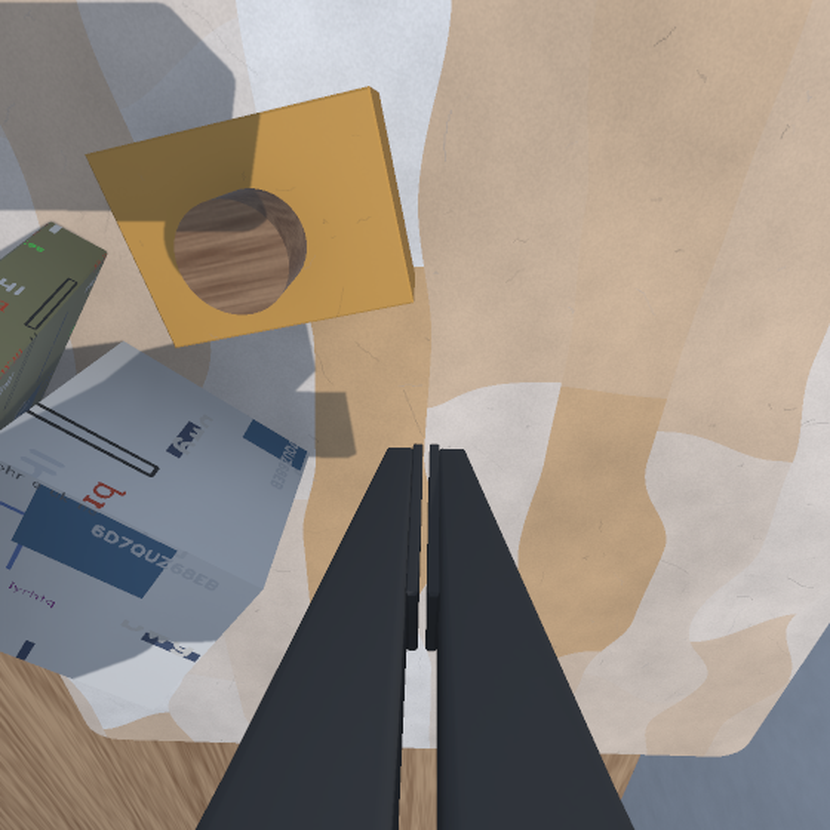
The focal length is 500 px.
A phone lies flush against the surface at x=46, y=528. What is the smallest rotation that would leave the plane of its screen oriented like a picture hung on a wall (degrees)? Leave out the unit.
90

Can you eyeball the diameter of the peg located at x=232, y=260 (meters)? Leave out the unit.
0.022

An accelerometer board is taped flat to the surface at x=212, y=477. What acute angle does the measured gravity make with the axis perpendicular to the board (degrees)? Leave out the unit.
90

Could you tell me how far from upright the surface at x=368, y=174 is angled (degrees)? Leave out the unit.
90

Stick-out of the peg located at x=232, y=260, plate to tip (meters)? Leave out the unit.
0.017

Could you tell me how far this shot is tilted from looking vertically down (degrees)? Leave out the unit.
30

